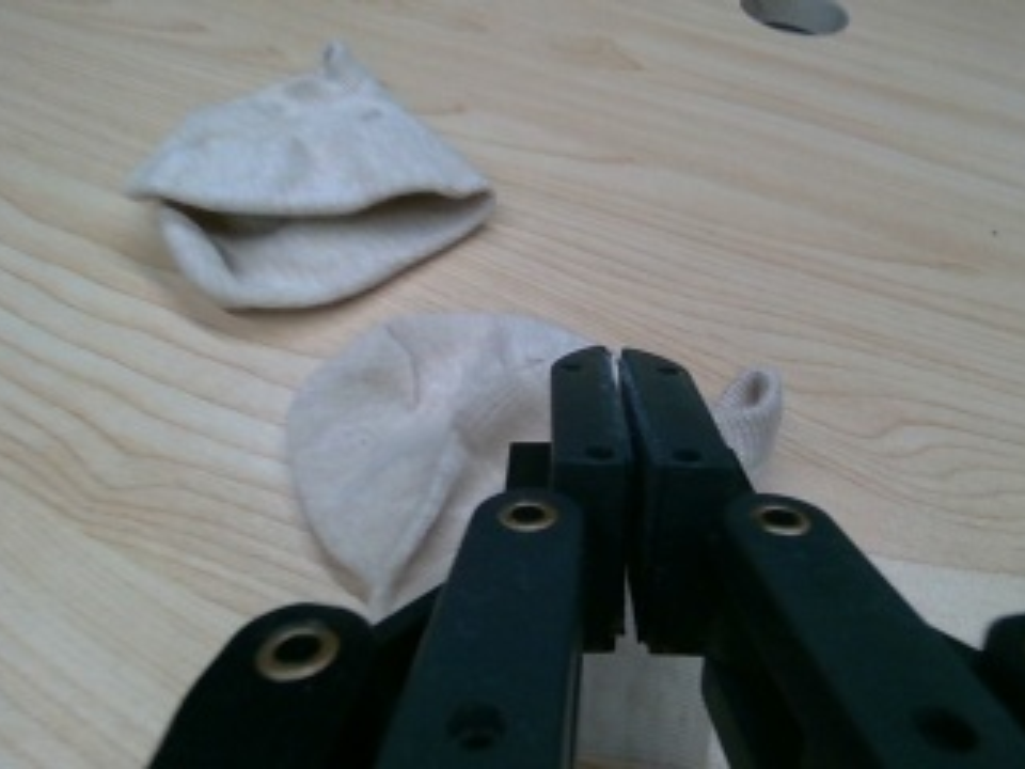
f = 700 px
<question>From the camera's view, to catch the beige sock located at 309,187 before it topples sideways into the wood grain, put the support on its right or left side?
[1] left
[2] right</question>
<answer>2</answer>
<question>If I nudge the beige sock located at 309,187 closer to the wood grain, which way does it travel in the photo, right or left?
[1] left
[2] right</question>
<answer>2</answer>
